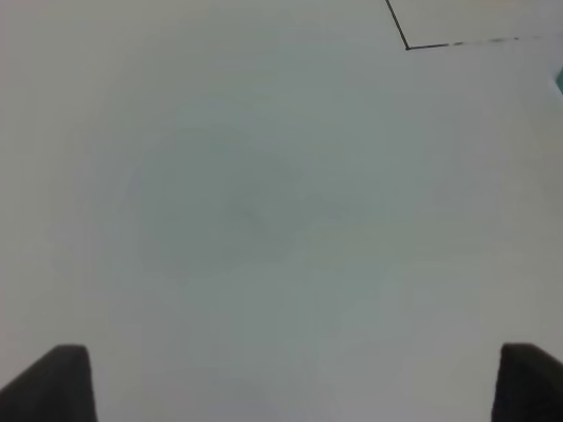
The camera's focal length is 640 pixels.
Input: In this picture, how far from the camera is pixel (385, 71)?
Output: 20.3 inches
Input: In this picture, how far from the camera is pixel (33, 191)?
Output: 17.5 inches
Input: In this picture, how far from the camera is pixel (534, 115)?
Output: 19.3 inches
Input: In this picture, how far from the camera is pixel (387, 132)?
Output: 18.8 inches
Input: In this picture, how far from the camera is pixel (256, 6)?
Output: 22.2 inches
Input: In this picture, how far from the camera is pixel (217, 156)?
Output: 18.3 inches
